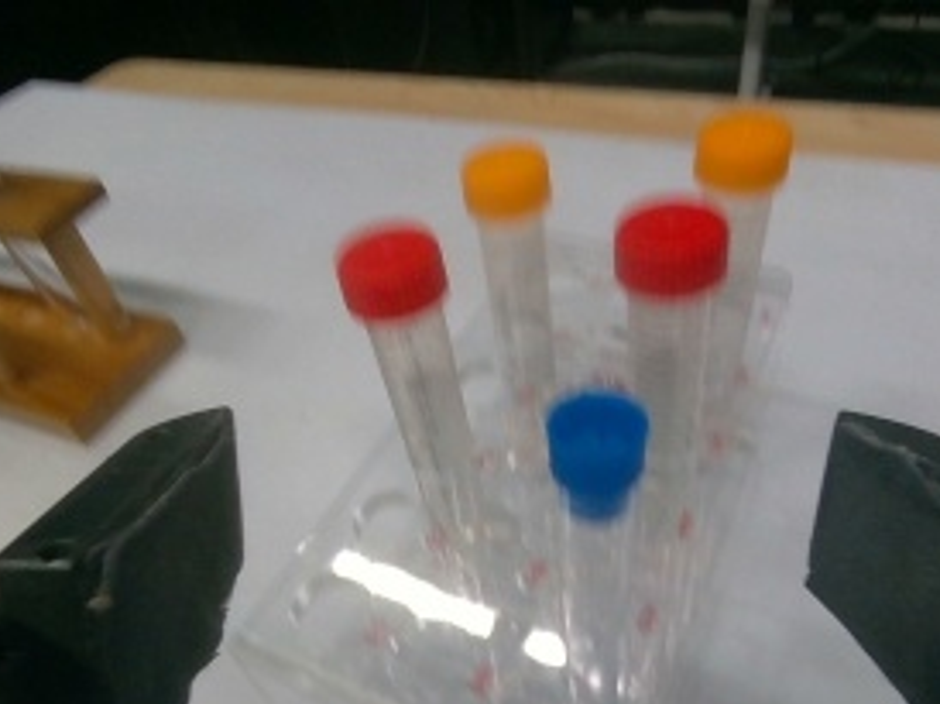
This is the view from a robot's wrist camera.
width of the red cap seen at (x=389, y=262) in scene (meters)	0.020
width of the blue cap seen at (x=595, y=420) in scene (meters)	0.014
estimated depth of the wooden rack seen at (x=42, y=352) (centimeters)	33.4
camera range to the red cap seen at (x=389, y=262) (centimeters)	14.2
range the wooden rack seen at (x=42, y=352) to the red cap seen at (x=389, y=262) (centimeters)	25.8
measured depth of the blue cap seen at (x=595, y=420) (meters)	0.120
